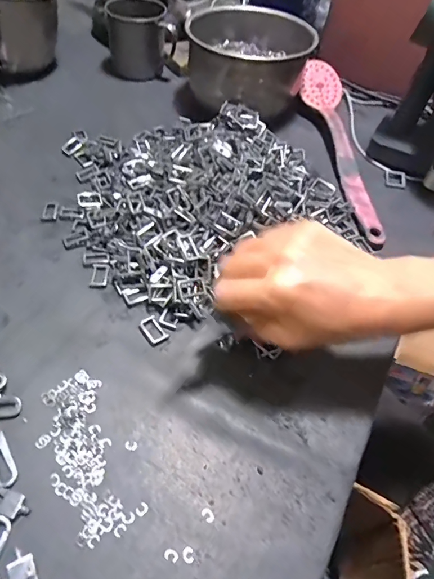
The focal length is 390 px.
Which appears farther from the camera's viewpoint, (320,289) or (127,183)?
(127,183)

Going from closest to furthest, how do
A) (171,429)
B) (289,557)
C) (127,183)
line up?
1. (289,557)
2. (171,429)
3. (127,183)

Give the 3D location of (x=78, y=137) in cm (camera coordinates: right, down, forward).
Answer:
(-17.5, -19.1, 49.5)

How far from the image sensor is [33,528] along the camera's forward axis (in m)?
0.232

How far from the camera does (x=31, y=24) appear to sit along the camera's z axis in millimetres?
545

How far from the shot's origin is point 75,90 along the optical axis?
57.5 centimetres

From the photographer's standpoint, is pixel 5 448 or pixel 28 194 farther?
pixel 28 194

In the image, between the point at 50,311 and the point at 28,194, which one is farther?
the point at 28,194

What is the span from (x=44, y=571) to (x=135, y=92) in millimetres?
587

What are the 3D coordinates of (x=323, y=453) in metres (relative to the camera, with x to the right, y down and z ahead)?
(0.079, 0.123, 0.293)

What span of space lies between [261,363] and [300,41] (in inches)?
19.24

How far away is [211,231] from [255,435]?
0.609ft

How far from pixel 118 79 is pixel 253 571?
25.04 inches

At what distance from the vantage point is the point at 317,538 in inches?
10.03

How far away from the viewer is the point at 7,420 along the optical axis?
270mm

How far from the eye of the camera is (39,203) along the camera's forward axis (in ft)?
1.387

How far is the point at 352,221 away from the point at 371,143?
0.465ft

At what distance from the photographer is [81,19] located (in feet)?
2.334

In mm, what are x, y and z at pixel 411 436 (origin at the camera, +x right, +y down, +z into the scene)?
(210, 160, 433)

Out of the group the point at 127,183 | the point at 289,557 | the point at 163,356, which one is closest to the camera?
the point at 289,557

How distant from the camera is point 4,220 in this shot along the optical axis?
15.62 inches

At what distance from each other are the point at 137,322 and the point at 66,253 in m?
0.111

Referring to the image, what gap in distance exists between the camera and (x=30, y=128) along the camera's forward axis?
1.647ft
